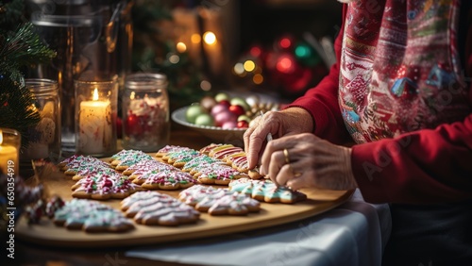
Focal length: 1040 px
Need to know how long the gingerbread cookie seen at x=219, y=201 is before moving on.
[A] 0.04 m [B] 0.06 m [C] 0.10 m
[C]
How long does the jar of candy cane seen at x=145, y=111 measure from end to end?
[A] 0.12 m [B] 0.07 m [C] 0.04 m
[A]
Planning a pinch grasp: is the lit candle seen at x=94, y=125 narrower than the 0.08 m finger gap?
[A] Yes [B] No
[A]
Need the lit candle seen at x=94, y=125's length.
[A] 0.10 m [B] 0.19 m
[A]
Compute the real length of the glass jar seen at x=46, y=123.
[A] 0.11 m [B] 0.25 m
[A]
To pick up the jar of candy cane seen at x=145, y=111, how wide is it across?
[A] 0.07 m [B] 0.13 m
[A]
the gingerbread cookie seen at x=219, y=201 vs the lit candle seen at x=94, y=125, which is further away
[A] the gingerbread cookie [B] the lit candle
[B]
